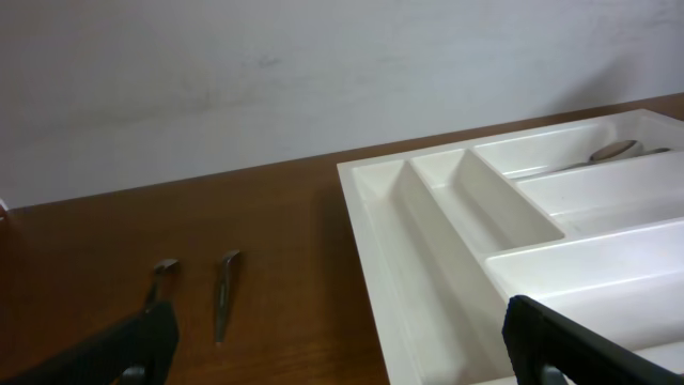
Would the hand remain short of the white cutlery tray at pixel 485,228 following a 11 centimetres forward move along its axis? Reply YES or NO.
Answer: YES.
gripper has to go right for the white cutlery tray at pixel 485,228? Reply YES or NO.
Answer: YES.
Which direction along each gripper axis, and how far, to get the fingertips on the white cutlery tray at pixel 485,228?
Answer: Right 15.6 centimetres, down 12.9 centimetres, forward 25.3 centimetres.
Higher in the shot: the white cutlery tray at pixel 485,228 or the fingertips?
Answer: The white cutlery tray at pixel 485,228.
